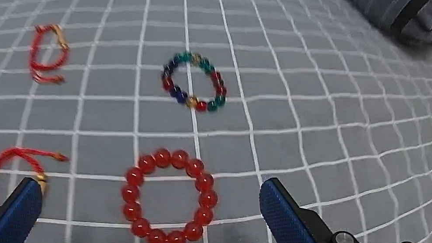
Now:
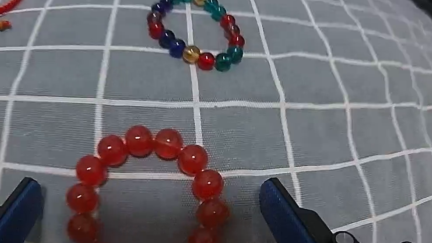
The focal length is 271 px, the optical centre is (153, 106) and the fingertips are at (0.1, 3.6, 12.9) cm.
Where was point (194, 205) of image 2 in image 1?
[197, 195]
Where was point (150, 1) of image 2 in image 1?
[162, 62]
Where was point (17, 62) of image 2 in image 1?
[74, 107]
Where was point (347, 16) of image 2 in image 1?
[308, 60]
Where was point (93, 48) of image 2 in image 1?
[127, 98]
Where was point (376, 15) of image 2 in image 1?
[335, 54]
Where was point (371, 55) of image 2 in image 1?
[324, 90]
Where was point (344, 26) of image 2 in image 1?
[304, 70]
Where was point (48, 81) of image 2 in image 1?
[99, 121]
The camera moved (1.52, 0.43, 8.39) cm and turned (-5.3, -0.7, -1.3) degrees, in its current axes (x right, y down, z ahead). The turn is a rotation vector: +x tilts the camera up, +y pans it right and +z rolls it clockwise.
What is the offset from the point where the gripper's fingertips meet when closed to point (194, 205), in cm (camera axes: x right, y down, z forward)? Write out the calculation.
Same point in image 1: (197, 195)
Lens distortion: small
With the camera's turn undone = (197, 195) rotated by (5.3, 0.7, 1.3) degrees = (198, 169)
Parallax in y = 169 − 205 = -36 px
Pixels from centre = 169 − 106 = 63 px
Depth = (focal length × move down − pixels from centre × move ahead) / parallax = (271 × 0.43 − 63 × 8.39) / (-36) = (116.53 − 528.57) / (-36) = -412.04 / (-36) = 11.4 cm
Right of the camera ≈ 1.8 cm
Down from the camera ≈ 4.4 cm
Offset = (right, down, depth) − fingertips = (1.8, 4.4, 11.4) − (0.1, 3.6, 12.9) = (1.7, 0.8, -1.5) cm
Between the fingers? yes
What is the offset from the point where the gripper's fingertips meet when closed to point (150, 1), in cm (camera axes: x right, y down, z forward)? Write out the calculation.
Same point in image 1: (162, 62)
Lens distortion: too large to triangulate
Estimated depth ≈ 17.6 cm
Right of the camera ≈ -0.3 cm
Down from the camera ≈ -7.3 cm
Offset = (right, down, depth) − fingertips = (-0.3, -7.3, 17.6) − (0.1, 3.6, 12.9) = (-0.4, -10.9, 4.7) cm
Between the fingers? no
